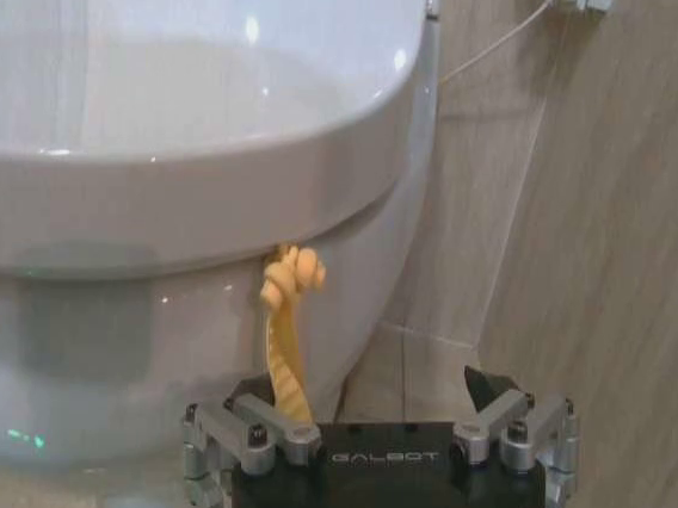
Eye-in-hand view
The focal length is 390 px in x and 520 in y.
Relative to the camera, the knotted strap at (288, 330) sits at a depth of 19 centimetres.
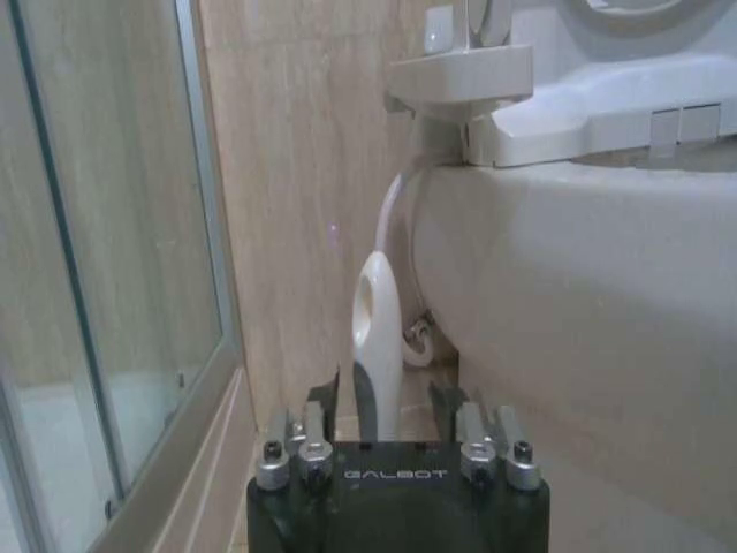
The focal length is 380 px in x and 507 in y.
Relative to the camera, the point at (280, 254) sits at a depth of 68 centimetres.
